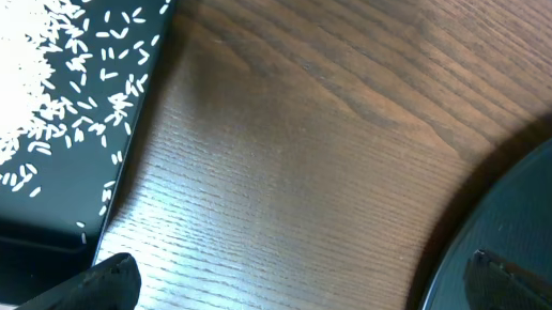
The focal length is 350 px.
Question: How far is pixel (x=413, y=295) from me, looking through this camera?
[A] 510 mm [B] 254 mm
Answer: B

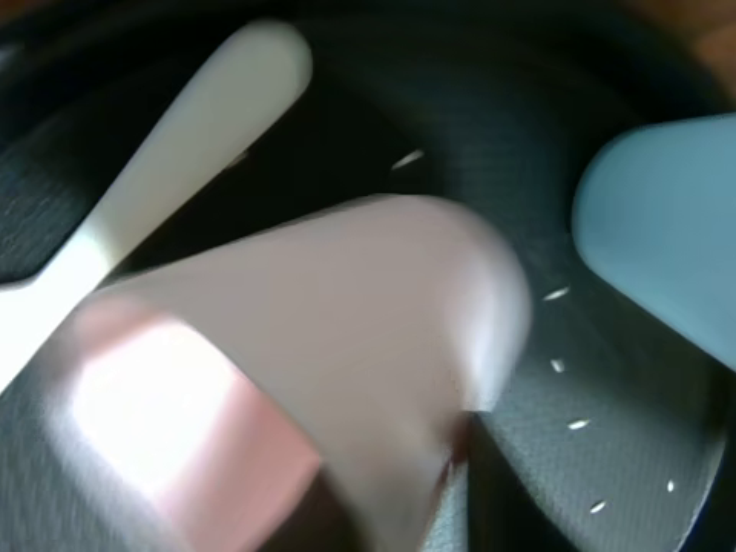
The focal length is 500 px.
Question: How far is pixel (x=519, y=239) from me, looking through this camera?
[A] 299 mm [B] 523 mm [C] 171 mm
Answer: C

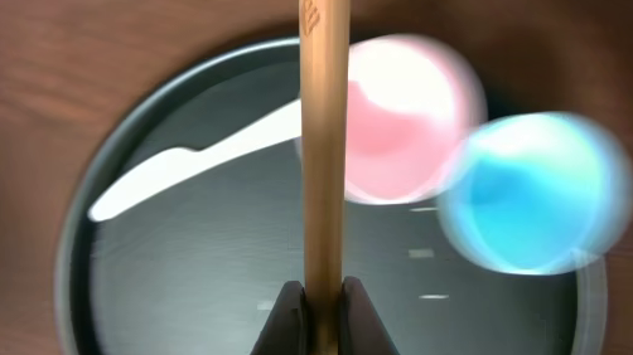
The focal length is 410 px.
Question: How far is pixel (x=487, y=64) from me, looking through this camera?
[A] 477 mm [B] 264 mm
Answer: B

